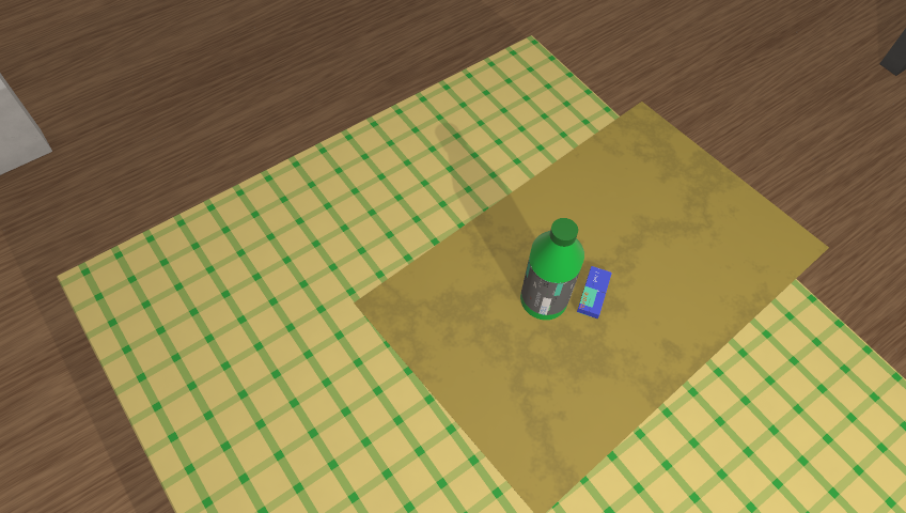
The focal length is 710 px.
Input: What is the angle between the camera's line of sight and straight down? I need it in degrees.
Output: approx. 31°
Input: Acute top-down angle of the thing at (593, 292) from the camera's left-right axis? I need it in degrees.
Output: approx. 70°
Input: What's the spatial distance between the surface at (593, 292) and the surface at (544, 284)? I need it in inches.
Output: approx. 4.5 in
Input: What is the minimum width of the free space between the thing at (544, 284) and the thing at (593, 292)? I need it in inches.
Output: approx. 0.5 in
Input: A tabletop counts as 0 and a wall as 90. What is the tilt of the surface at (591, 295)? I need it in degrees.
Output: approx. 0°
